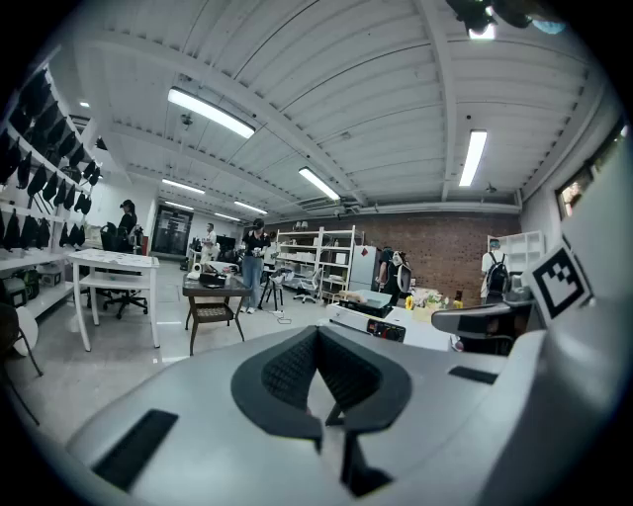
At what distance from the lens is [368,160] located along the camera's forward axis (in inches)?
94.46

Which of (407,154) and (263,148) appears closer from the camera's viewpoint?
(407,154)

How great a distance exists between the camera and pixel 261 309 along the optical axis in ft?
8.52

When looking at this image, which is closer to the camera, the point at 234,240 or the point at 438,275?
the point at 438,275

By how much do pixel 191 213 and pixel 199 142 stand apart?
3.84 m

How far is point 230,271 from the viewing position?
1679 mm

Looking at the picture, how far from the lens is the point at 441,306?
0.69m

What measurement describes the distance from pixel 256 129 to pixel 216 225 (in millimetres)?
4244

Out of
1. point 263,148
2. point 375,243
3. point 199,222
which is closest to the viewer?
point 263,148

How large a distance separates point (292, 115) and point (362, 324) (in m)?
2.53

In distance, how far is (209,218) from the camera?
196.09 inches

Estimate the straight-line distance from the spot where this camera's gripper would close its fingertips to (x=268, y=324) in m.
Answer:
2.35

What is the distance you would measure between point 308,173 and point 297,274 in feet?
9.01

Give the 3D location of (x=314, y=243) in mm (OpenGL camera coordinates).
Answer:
(-35, 265, -4283)

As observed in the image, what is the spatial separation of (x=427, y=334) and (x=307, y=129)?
8.936 feet

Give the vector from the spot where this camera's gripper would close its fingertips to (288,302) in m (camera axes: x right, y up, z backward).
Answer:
(-0.623, -1.096, -3.174)

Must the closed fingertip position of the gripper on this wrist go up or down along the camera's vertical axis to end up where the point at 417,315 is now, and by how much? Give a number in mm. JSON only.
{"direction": "down", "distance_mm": 323}

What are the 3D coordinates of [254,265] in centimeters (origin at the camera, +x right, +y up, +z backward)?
(-97.7, -20.4, -230.6)

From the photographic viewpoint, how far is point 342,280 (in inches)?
140.57

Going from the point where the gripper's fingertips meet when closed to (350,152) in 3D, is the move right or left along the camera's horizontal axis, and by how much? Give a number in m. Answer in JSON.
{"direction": "right", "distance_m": 0.610}

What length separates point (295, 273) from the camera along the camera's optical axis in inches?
173.48

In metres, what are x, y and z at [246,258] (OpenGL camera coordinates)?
(-1.102, -0.092, -2.279)

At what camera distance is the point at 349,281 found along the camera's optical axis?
3450mm

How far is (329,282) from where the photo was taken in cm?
384.2

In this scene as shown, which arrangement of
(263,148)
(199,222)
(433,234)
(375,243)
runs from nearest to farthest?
1. (263,148)
2. (433,234)
3. (375,243)
4. (199,222)

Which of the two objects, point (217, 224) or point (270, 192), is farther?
point (217, 224)

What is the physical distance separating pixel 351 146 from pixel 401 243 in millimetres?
2487
